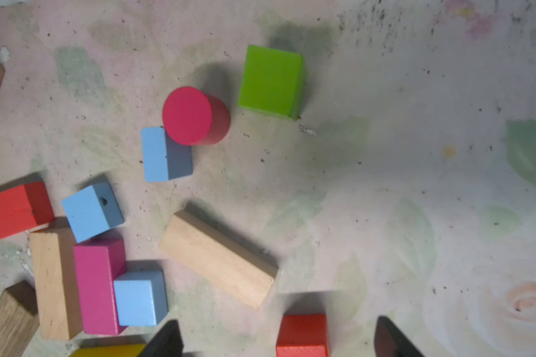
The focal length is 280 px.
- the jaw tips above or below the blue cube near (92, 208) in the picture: below
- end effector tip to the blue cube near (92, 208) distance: 152 millimetres
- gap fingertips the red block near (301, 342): 73 millimetres
